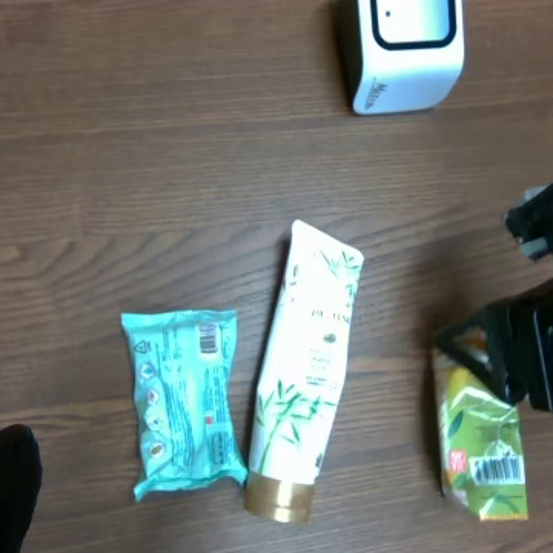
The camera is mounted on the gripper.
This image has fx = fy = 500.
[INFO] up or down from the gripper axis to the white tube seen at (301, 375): down
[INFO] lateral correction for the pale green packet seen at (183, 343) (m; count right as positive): -0.079
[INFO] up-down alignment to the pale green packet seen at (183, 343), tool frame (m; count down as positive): 0.131
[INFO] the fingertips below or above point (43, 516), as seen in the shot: above
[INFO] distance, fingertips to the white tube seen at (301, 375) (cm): 27.1
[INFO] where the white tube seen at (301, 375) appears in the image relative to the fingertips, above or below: above
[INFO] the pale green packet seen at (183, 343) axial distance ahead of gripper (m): 0.236
